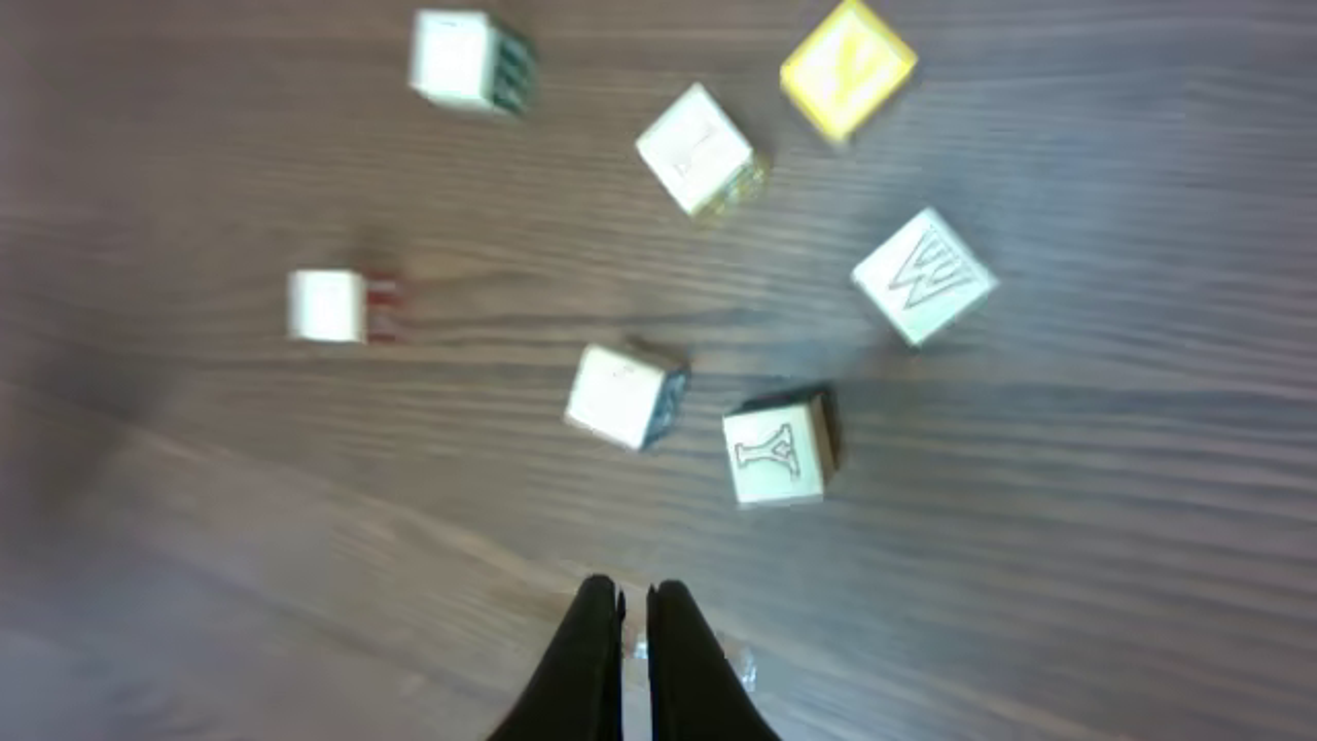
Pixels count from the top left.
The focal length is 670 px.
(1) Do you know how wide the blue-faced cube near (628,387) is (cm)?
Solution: approximately 4.0 centimeters
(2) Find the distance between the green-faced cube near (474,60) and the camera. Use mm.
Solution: approximately 246 millimeters
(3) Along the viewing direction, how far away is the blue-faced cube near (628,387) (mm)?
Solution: approximately 234 millimeters
